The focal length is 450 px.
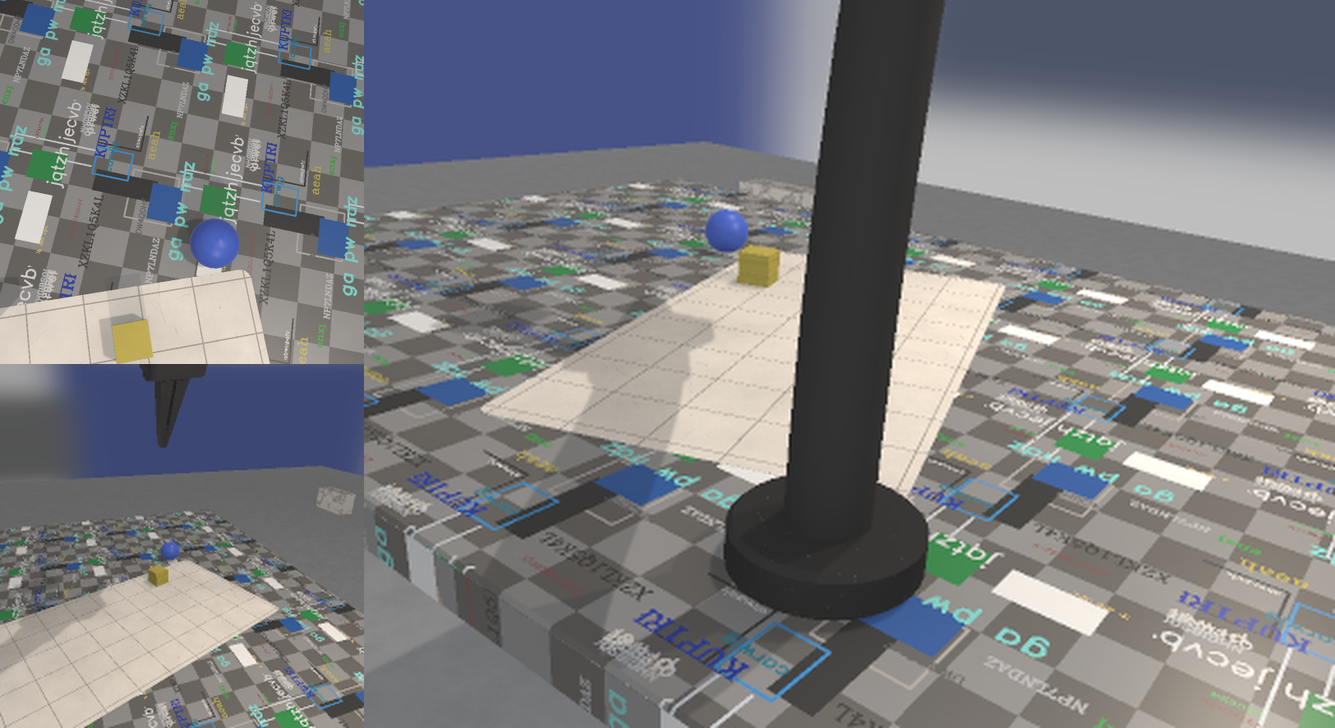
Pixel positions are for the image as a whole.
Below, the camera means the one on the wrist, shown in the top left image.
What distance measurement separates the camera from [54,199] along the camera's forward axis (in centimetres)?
40.4

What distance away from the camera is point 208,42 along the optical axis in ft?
1.57

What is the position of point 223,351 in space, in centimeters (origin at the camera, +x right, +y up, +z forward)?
(3.6, -14.5, 38.9)

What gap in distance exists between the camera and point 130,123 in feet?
1.44

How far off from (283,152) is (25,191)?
25.0 centimetres

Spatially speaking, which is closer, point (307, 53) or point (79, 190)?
point (79, 190)

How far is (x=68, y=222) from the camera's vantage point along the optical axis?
40.0 centimetres

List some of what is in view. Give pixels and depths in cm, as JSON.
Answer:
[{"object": "ball", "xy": [214, 243], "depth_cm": 37.2}, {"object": "block", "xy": [131, 341], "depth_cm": 35.2}]

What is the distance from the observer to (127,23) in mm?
470

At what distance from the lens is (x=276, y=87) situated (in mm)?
474

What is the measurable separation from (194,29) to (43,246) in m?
0.27

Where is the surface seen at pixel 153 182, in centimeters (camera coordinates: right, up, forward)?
(-2.7, 0.0, 42.4)

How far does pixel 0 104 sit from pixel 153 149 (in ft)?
0.50

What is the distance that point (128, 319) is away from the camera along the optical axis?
384 mm

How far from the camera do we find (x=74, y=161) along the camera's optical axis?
418 millimetres

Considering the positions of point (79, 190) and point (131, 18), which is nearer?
point (79, 190)

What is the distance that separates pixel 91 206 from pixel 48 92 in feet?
0.40
